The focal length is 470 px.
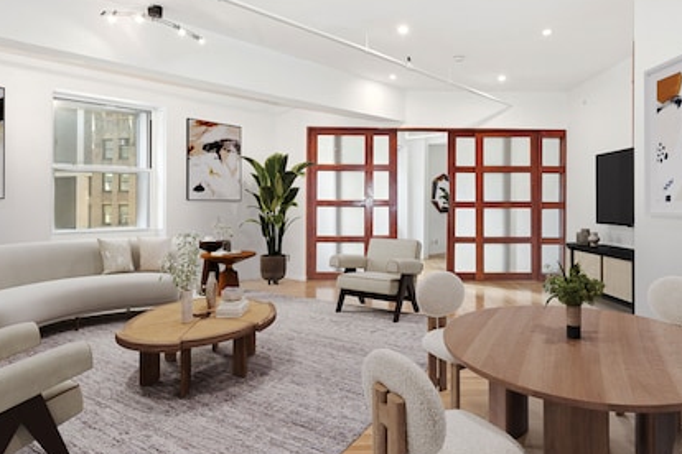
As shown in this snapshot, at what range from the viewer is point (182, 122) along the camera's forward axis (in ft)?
22.1

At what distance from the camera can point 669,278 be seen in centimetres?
262

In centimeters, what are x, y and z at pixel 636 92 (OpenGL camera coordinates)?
(229, 104, -337)

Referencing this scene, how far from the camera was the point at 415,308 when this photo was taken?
17.8 feet

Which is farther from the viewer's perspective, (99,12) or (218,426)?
(99,12)

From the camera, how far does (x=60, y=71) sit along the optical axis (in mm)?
5482

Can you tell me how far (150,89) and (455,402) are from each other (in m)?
5.60

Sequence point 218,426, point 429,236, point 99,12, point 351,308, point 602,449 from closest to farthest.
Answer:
point 602,449
point 218,426
point 99,12
point 351,308
point 429,236

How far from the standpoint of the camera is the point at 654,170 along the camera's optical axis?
3162 mm

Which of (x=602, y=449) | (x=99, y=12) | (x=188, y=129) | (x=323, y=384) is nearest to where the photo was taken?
(x=602, y=449)

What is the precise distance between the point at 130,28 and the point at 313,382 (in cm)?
368

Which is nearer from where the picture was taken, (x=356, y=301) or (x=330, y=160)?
(x=356, y=301)

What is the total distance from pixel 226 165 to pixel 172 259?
3.62m

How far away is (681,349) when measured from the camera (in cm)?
189

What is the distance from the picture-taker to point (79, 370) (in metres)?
2.24

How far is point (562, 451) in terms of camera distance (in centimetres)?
187

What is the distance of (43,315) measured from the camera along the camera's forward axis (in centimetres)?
451

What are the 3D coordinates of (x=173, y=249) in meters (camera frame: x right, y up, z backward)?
(-1.90, -0.24, -5.54)

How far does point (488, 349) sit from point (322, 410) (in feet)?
4.76

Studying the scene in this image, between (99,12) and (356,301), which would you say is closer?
(99,12)

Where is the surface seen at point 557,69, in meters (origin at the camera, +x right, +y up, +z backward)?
(2.97, 2.15, -6.01)

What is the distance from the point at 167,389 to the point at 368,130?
517 centimetres

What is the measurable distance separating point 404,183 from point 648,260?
674cm
